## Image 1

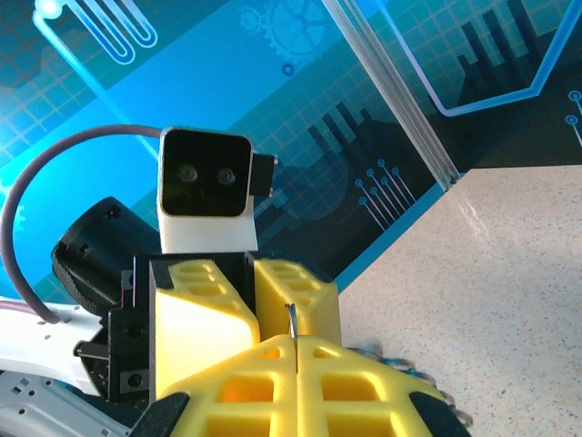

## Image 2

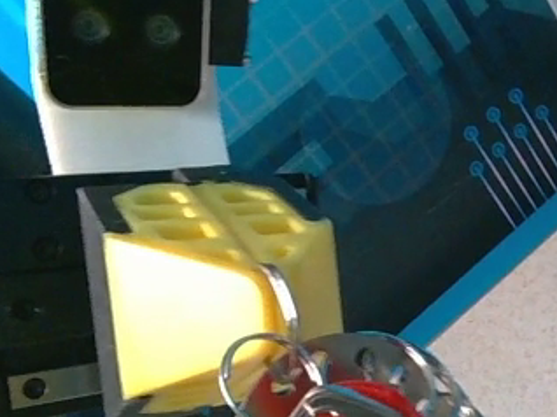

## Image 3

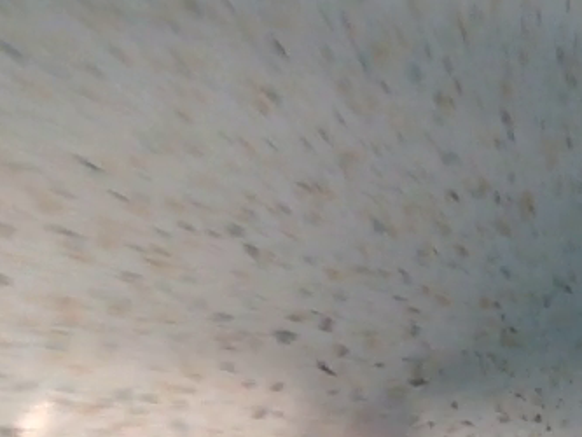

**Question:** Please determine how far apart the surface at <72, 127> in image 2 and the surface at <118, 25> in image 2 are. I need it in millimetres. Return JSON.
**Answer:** {"value_mm": 30}

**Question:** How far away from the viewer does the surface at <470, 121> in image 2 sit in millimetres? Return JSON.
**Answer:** {"value_mm": 805}

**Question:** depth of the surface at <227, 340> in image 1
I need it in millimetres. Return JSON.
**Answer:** {"value_mm": 99}

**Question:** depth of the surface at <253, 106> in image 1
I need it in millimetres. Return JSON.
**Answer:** {"value_mm": 745}

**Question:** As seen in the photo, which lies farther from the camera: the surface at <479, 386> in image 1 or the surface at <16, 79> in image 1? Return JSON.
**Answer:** {"value": "surface at <16, 79> in image 1"}

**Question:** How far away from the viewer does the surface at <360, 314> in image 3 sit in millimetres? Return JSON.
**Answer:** {"value_mm": 153}

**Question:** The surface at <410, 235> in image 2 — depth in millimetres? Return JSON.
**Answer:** {"value_mm": 810}

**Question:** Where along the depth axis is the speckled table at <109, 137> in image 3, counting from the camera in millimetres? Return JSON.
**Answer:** {"value_mm": 164}

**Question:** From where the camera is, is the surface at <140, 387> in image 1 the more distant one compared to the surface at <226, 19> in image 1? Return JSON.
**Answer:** {"value": false}

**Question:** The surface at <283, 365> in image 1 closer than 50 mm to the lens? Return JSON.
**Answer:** {"value": false}

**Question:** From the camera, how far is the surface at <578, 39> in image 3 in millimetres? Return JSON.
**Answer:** {"value_mm": 153}

